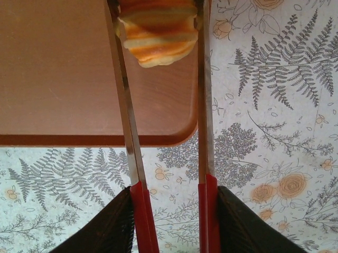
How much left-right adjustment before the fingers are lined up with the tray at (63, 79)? For the fingers to line up with the tray at (63, 79), the hand should shift 4.2 inches to the left.
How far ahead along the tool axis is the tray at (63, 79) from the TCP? The forward offset of the tray at (63, 79) from the gripper's fingertips along the gripper's pointing direction is 5.2 inches.
